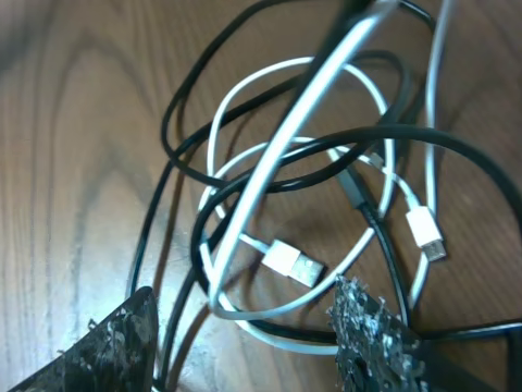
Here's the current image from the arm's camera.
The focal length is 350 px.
Relative distance to fingertips: is the smaller white plug @ (426, 235) or the white USB plug @ (288, 262) closer?
The white USB plug is the closer one.
